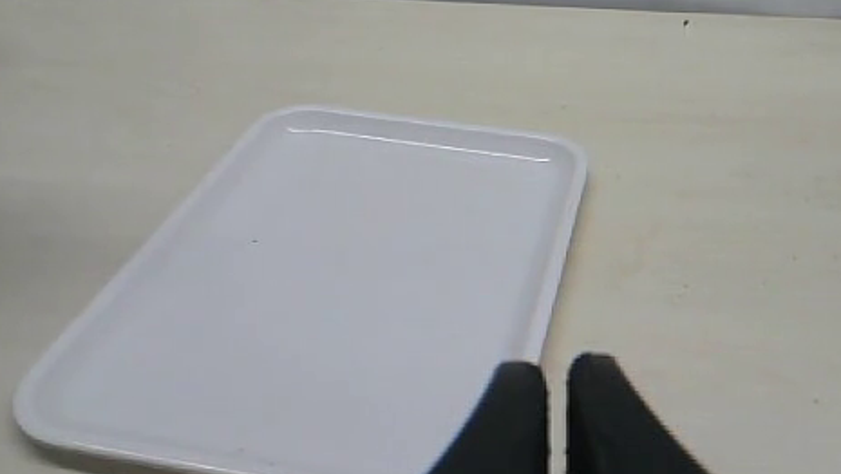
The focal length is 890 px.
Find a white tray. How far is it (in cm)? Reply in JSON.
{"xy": [308, 331], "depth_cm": 39.3}
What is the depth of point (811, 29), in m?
0.673
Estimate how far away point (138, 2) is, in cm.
68.3
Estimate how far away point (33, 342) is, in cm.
38.3
